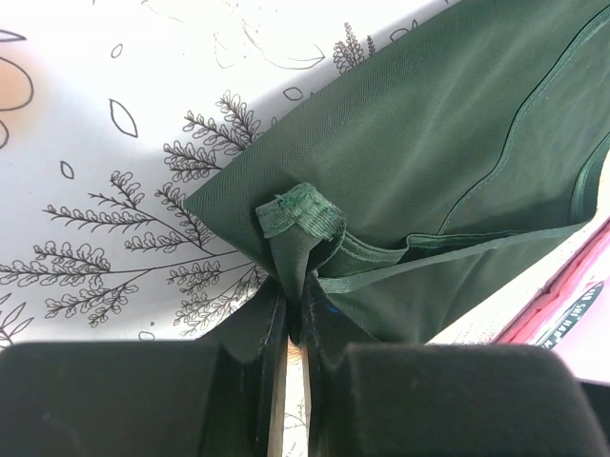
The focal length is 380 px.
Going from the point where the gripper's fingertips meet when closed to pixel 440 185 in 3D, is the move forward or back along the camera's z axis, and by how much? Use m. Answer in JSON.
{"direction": "forward", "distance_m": 0.027}

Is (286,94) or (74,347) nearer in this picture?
(74,347)

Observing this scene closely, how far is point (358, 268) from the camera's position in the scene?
16.5cm

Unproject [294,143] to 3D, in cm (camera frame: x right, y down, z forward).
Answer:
(-0.1, -2.7, 11.5)

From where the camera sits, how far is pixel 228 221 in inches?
4.60

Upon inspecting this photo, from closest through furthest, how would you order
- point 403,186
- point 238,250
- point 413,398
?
point 413,398, point 238,250, point 403,186

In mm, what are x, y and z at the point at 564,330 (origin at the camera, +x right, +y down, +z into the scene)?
(460, 170, 635)

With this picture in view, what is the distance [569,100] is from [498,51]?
96mm

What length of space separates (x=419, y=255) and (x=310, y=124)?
110 mm

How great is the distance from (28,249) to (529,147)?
236 millimetres

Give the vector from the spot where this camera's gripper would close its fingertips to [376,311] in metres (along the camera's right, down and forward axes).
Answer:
(0.044, 0.025, 0.053)

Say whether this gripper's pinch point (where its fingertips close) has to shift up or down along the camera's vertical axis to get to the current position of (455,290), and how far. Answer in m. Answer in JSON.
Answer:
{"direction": "down", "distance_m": 0.023}

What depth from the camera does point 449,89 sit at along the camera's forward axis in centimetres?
13.8

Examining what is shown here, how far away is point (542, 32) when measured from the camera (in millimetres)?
155

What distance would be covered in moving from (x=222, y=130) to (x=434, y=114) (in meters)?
0.084

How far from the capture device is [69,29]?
0.238 feet

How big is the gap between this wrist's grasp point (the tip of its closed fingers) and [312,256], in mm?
17

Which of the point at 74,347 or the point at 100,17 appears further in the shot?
the point at 100,17

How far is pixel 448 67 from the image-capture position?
130 millimetres

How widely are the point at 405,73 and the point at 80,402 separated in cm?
12.5

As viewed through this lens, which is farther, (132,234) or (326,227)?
(326,227)

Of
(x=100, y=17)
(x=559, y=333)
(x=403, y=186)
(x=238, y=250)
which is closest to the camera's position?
(x=100, y=17)

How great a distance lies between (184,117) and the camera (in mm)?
95

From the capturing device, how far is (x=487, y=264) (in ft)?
0.865

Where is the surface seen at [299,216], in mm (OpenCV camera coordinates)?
(1, -5, 122)

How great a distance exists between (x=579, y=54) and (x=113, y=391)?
0.790ft

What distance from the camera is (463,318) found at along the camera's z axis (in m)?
0.333
